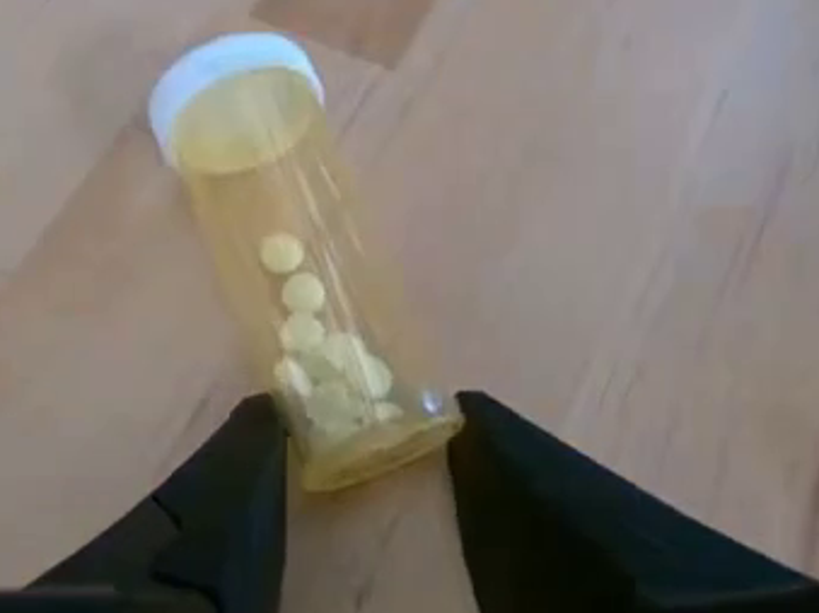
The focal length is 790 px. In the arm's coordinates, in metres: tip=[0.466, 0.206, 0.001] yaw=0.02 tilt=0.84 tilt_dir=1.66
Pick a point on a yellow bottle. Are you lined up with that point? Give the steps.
Yellow bottle: at (293, 288)
Spot straight below the gripper: (379, 425)
Gap right in the picture: about -0.013 m
Gap up in the picture: about 0.022 m
Picture right, in the arm's axes = (cos(yaw), sin(yaw)) = (cos(0.02), sin(0.02)) = (1.000, 0.020)
Picture up, in the arm's axes = (-sin(yaw), cos(yaw)) = (-0.020, 1.000)
Move = gap right * picture right + gap up * picture up = -0.013 * (1.000, 0.020) + 0.022 * (-0.020, 1.000) = (-0.013, 0.022) m
Target = tip + move = (0.466, 0.206) + (-0.013, 0.022) = (0.453, 0.228) m
Length of the move = sqrt((-0.013)^2 + 0.022^2) = 0.026 m
Lined up (within 0.02 m)? 0.026 >= 0.02, so no
